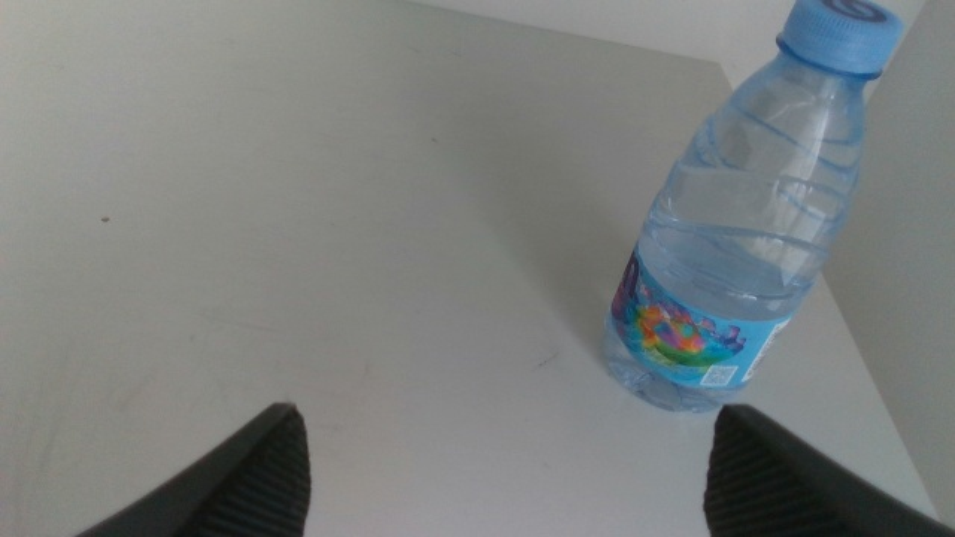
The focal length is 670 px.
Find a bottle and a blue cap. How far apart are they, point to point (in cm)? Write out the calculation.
Bottle: pixel (743, 221), depth ≈ 22.8 cm
Blue cap: pixel (840, 35), depth ≈ 19.5 cm
Gap in the image plane ≈ 5.3 cm
Depth gap = 22.8 − 19.5 = 3.3 cm
Total distance = √(gap in the image plane² + depth gap²) = √(5.3² + 3.3²) = 6.2 cm
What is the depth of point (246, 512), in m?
0.091
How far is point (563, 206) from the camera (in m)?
0.392
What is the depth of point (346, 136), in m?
0.403
